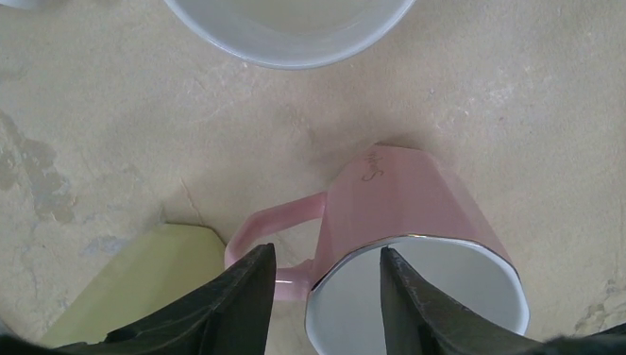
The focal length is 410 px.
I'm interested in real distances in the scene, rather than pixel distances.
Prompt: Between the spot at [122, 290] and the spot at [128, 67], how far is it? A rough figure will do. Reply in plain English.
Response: Measured in 3D, the distance from the spot at [128, 67] to the spot at [122, 290] is 0.12 meters.

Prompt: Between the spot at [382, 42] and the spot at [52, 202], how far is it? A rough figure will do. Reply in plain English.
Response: Measured in 3D, the distance from the spot at [52, 202] to the spot at [382, 42] is 0.23 meters.

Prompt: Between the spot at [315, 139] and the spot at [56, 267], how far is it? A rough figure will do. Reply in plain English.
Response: Measured in 3D, the distance from the spot at [56, 267] to the spot at [315, 139] is 0.21 meters.

